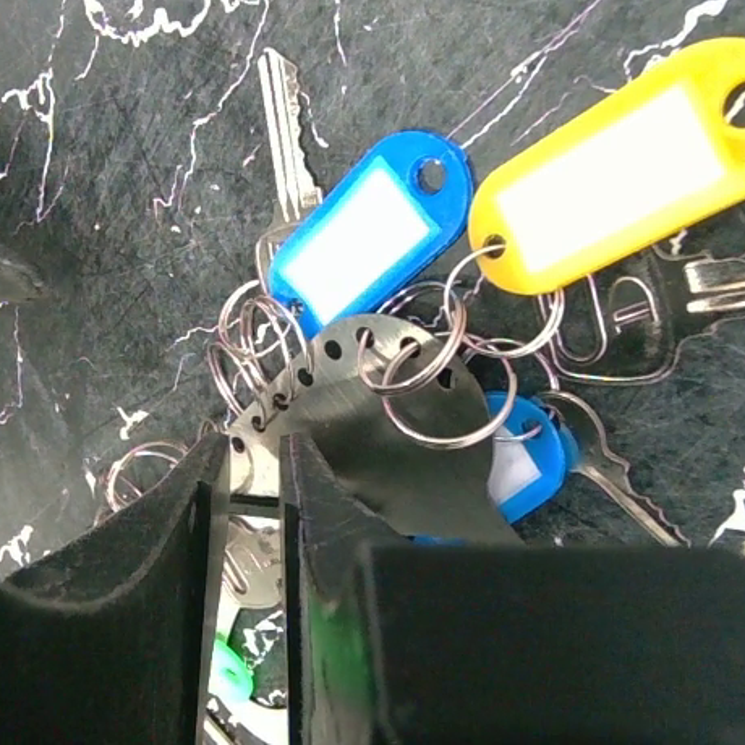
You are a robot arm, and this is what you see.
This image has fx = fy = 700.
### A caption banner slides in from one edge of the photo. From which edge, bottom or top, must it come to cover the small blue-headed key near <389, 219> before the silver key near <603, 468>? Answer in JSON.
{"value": "top"}

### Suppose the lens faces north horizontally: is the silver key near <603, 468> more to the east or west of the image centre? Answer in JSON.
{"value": "east"}

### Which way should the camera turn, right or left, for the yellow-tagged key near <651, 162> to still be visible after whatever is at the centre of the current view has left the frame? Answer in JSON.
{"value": "right"}

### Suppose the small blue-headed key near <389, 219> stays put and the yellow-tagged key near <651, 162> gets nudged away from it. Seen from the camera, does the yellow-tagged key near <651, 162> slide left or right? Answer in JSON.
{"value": "right"}

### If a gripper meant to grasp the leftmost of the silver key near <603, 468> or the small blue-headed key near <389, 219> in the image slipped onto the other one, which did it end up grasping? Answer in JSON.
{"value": "the silver key"}

